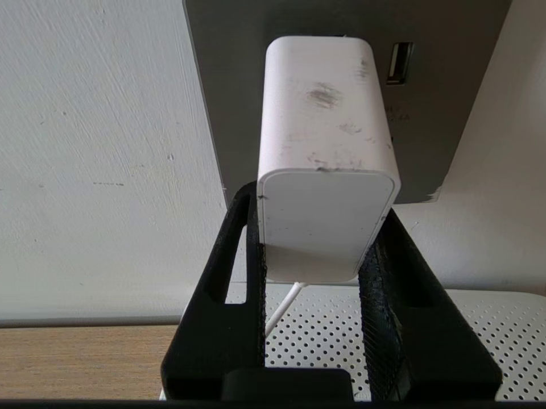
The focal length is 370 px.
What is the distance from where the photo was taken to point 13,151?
0.518ft

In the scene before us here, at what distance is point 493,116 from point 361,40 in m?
0.073

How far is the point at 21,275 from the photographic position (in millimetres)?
227

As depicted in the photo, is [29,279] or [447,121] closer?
[447,121]

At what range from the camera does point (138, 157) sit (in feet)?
0.519

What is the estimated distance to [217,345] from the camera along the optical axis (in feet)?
0.233

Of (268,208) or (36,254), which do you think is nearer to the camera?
(268,208)

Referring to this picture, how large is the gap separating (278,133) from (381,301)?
0.045m

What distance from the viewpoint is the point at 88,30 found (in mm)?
120

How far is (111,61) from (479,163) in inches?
6.08

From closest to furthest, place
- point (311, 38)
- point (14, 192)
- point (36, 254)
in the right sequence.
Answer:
point (311, 38), point (14, 192), point (36, 254)

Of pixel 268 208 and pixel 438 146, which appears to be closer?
pixel 268 208

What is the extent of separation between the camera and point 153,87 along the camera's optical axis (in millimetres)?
134

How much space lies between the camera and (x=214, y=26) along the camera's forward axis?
0.353 feet

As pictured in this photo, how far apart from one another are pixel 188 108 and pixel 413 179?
0.312 feet

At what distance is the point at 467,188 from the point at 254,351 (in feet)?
0.470

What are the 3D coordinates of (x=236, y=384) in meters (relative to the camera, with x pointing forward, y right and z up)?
(0.061, -0.006, -0.030)

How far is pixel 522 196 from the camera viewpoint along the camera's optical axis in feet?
0.576

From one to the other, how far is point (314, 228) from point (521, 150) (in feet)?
0.383

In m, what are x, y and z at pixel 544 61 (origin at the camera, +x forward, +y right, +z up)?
(0.128, 0.095, 0.050)

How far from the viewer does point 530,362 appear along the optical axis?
18.2 centimetres

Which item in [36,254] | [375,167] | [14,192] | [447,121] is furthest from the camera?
[36,254]

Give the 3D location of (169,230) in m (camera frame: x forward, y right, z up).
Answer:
(0.194, -0.055, -0.014)
